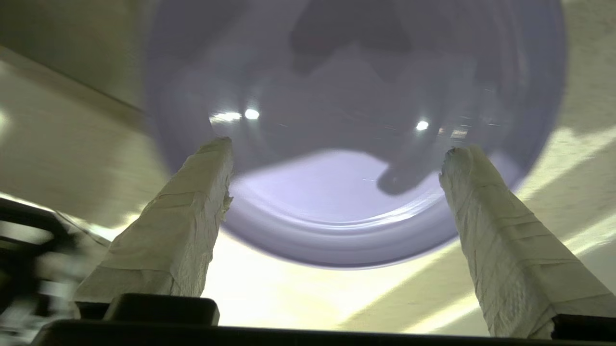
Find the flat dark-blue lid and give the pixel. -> can't see any flat dark-blue lid
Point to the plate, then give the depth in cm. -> <355, 119>, 18.3 cm
